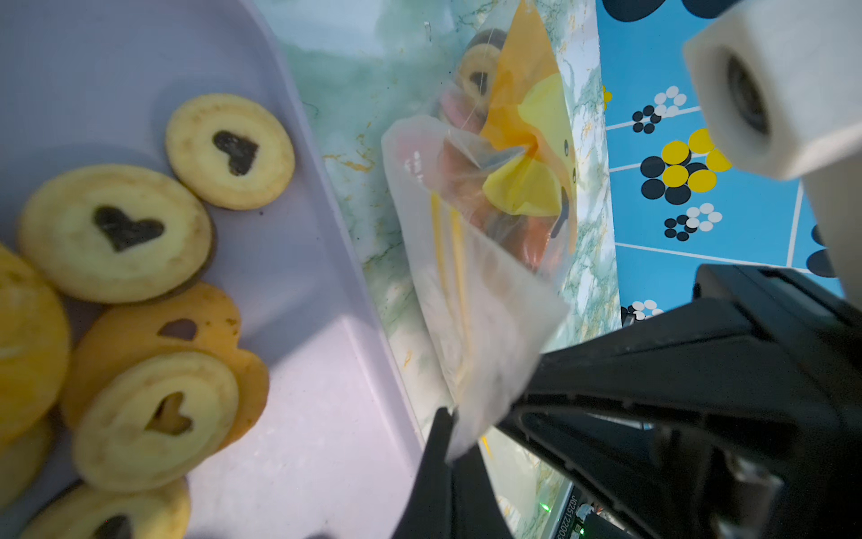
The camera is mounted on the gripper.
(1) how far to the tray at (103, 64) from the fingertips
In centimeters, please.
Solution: approx. 12.7 centimetres
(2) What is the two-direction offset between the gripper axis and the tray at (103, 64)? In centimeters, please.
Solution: left by 8.4 centimetres, then up by 9.3 centimetres
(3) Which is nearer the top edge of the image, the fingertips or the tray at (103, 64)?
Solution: the tray at (103, 64)
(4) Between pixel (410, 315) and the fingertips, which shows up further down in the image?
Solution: the fingertips
